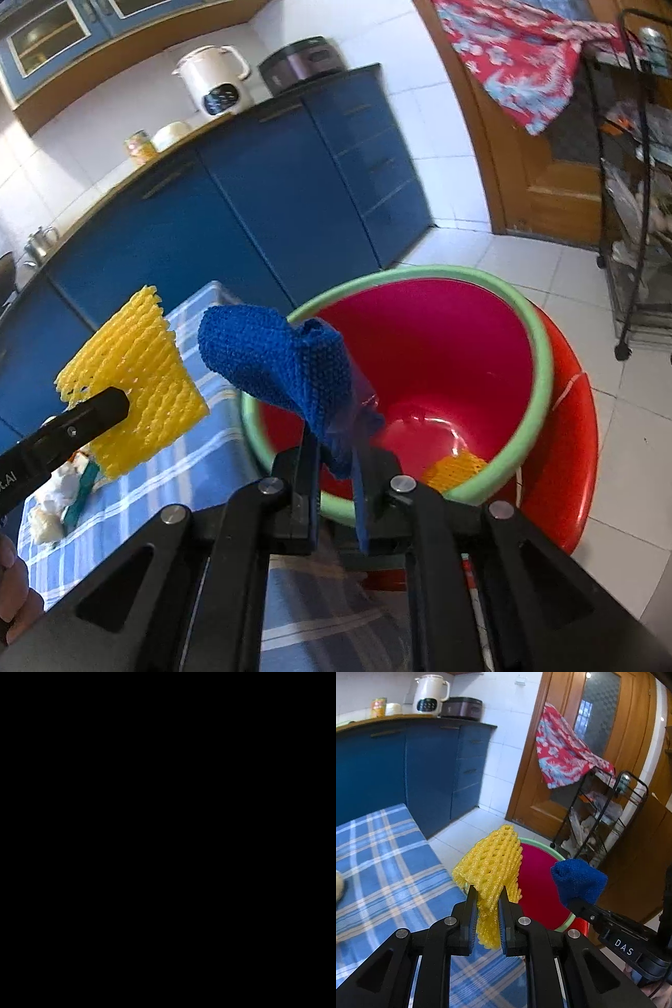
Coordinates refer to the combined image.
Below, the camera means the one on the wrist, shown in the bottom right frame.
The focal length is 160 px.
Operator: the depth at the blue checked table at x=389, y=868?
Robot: 0.20 m
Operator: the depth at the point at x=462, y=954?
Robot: 0.06 m
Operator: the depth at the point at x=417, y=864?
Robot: 0.23 m
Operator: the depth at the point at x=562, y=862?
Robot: 0.16 m
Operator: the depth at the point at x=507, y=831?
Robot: 0.15 m
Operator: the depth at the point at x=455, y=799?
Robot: 1.10 m
